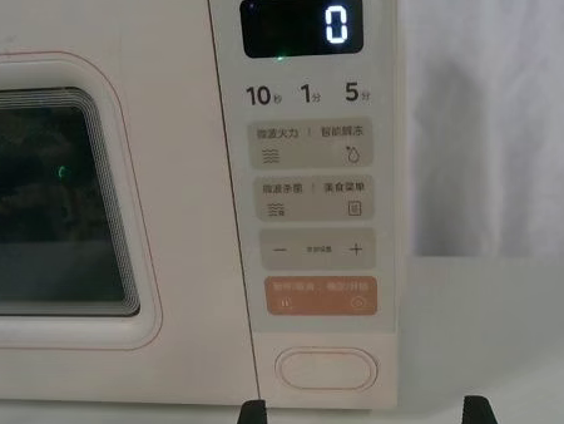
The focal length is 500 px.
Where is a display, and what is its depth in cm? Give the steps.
Pixel: (302, 24)
Edge pixels: (242, 29), (362, 22)
Apparent size = √((362 − 242)² + (29 − 22)²) = 120 px
True size ≈ 5.2 cm
Depth = focal length × true size / apparent size = 500 × 5.2 / 120 = 21.7 cm
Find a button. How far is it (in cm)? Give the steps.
Pixel: (325, 368)
Edge pixels: (274, 368), (377, 371)
Apparent size = √((377 − 274)² + (371 − 368)²) = 103 px
True size ≈ 5.8 cm
Depth = focal length × true size / apparent size = 500 × 5.8 / 103 = 28.2 cm
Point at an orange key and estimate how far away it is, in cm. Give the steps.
Pixel: (322, 295)
Edge pixels: (266, 296), (376, 296)
Apparent size = 376 − 266 = 110 px
True size ≈ 5.8 cm
Depth = focal length × true size / apparent size = 500 × 5.8 / 110 = 26.4 cm
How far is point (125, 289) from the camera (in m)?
0.274
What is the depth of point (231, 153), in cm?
23.5
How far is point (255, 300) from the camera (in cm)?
26.4
